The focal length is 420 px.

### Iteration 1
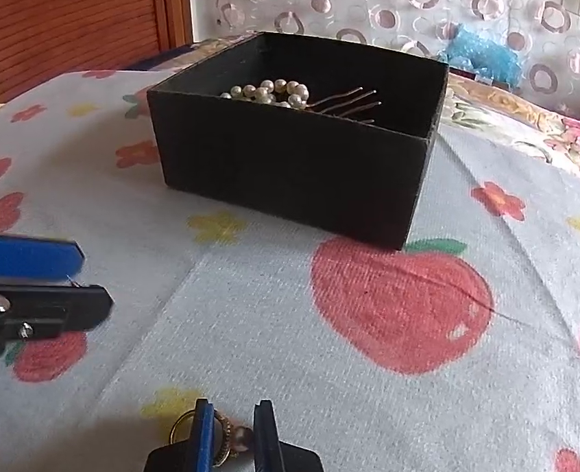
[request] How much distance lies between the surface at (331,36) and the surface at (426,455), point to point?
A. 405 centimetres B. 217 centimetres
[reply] B. 217 centimetres
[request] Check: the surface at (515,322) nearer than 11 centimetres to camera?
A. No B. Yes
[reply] A. No
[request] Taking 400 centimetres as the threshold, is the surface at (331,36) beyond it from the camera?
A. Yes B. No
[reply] B. No

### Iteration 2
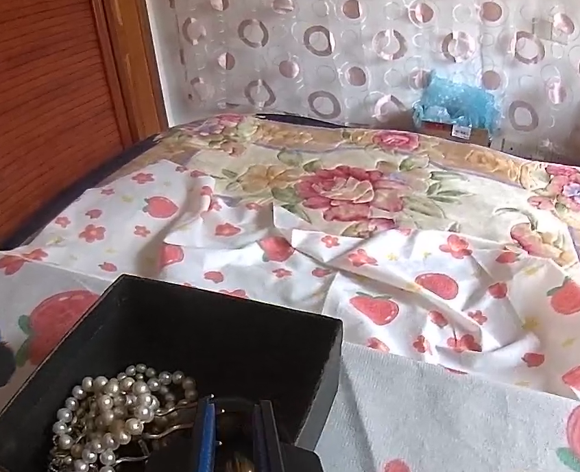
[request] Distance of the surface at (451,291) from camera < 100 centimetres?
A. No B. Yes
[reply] B. Yes
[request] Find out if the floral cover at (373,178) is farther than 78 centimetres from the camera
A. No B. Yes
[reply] B. Yes

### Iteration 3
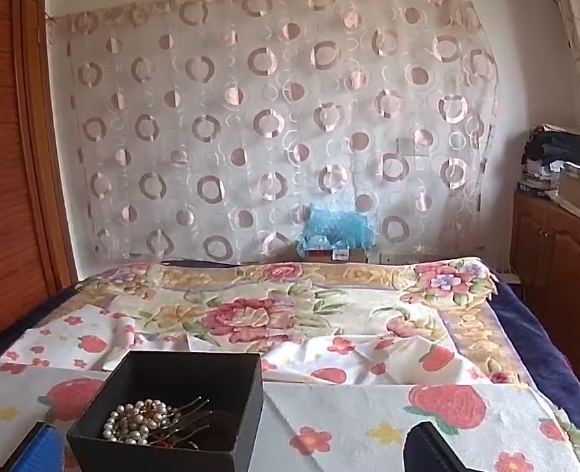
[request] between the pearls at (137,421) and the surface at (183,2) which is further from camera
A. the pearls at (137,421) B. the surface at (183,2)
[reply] B. the surface at (183,2)
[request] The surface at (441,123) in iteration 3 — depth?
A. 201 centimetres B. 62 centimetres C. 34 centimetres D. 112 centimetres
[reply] A. 201 centimetres
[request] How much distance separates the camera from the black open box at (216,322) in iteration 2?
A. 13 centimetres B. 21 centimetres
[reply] B. 21 centimetres
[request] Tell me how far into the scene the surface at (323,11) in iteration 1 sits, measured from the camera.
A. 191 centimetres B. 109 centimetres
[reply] A. 191 centimetres
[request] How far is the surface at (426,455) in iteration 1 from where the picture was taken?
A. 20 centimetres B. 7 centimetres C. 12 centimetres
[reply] C. 12 centimetres
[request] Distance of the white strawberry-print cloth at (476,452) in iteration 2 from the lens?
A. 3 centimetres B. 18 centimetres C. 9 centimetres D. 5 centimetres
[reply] B. 18 centimetres
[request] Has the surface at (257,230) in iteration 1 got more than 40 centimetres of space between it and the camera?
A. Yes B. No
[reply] B. No
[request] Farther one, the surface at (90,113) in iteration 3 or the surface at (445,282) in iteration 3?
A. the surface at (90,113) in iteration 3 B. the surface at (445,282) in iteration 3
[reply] A. the surface at (90,113) in iteration 3
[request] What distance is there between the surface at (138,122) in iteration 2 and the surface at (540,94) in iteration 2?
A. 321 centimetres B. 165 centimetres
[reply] B. 165 centimetres
